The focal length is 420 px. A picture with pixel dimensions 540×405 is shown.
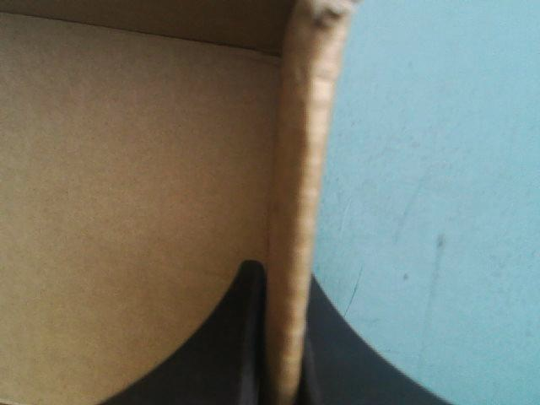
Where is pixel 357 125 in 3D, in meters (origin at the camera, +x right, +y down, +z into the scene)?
(0.070, -0.046, 0.331)

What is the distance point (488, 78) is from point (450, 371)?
227 mm

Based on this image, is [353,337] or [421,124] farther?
[421,124]

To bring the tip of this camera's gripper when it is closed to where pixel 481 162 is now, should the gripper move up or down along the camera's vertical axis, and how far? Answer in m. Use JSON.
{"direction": "up", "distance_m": 0.048}

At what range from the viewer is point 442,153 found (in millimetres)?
326

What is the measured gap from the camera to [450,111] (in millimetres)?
333

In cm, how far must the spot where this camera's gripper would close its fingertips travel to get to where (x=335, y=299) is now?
19.3

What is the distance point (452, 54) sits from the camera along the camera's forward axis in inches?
13.58

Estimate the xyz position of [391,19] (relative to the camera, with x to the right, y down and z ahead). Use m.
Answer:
(0.103, -0.136, 0.352)

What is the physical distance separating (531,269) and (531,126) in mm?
111

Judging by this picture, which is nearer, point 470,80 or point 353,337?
point 353,337

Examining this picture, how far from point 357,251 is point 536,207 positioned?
0.14 meters

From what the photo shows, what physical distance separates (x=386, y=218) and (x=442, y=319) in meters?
0.08

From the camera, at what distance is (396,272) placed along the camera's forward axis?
307 millimetres

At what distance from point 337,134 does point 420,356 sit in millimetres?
172

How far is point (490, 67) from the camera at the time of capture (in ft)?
1.12

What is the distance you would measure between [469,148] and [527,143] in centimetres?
4.6

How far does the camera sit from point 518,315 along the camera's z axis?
300 millimetres

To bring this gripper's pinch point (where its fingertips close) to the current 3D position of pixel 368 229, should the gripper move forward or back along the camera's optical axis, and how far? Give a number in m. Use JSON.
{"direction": "forward", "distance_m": 0.191}

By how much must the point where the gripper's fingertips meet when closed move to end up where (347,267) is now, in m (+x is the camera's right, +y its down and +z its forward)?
(0.056, 0.031, 0.185)

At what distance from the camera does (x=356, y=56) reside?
34.4cm

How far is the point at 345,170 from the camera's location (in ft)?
1.06

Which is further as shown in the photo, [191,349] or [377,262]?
[377,262]

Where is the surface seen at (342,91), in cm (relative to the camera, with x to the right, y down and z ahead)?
(5.9, -7.4, 33.7)

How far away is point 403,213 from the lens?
31.6 centimetres
